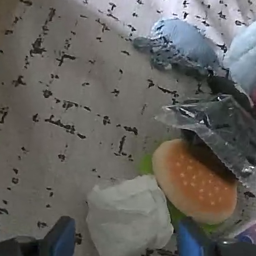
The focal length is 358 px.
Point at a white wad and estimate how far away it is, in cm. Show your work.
Location: (130, 220)
Endpoints: (87, 229), (168, 210)
Span in the image = sqrt((168 - 87)**2 + (229 - 210)**2) = 83 px
True span ~ 4.2 cm
Distance = focal length * true span / span in the image = 358 * 4.2 / 83 = 18.1 cm
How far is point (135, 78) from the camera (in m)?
0.241
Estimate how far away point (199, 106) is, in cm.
19.7
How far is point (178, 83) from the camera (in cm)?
25.3
